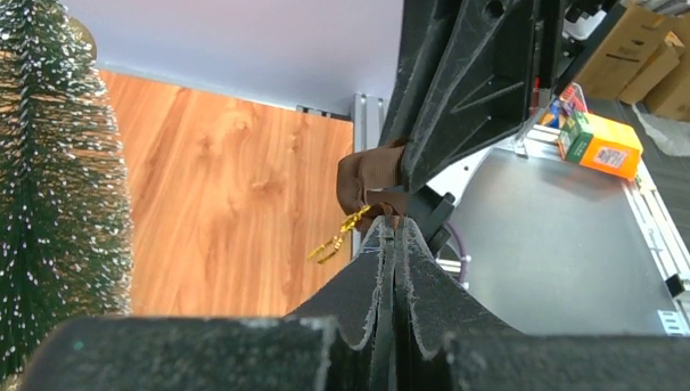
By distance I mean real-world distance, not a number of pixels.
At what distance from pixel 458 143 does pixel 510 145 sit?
67.1 cm

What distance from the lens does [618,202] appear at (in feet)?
2.686

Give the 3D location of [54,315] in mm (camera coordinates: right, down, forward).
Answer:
(-140, 58, 256)

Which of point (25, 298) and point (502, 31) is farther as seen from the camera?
point (25, 298)

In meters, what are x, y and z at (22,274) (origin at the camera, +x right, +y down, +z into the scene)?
(-0.146, 0.035, 0.241)

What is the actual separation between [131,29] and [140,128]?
160mm

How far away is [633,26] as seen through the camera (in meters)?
2.243

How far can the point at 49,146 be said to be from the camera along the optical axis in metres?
0.235

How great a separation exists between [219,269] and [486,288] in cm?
33.7

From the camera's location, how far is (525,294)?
0.651 metres

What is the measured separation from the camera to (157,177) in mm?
630

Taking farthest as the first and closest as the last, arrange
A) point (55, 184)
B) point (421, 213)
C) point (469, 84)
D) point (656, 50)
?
point (656, 50)
point (421, 213)
point (55, 184)
point (469, 84)

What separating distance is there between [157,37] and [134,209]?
11.00 inches

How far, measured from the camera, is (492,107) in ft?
0.761

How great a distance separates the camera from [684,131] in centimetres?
256.3

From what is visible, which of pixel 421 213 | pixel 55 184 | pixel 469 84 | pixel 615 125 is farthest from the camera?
pixel 615 125

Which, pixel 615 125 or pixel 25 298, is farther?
pixel 615 125

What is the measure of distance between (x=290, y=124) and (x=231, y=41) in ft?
0.490

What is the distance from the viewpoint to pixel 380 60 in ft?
2.498

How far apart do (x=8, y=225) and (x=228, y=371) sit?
9.53 inches

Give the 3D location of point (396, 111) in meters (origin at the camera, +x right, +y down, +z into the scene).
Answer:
(0.021, -0.034, 0.199)

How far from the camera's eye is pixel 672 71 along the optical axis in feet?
8.192

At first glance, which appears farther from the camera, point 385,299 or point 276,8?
point 276,8
